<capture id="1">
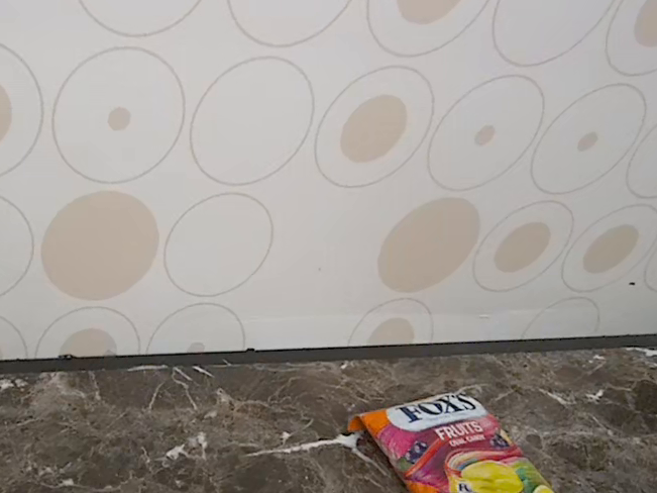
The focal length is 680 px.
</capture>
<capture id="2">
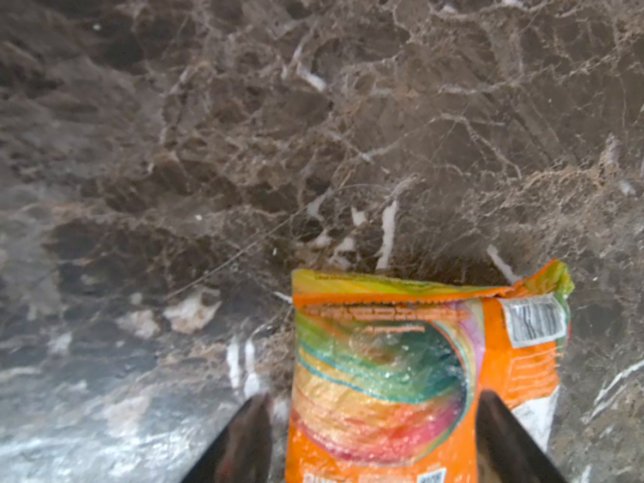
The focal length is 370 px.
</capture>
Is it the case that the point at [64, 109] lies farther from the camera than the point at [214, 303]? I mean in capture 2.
Nope.
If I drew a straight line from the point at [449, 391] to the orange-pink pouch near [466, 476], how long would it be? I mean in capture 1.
About 14.4 cm.
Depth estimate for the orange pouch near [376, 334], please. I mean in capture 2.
About 11.8 cm.
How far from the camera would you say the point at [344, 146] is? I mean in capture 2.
About 13.2 cm.
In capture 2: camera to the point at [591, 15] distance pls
About 15.2 cm.
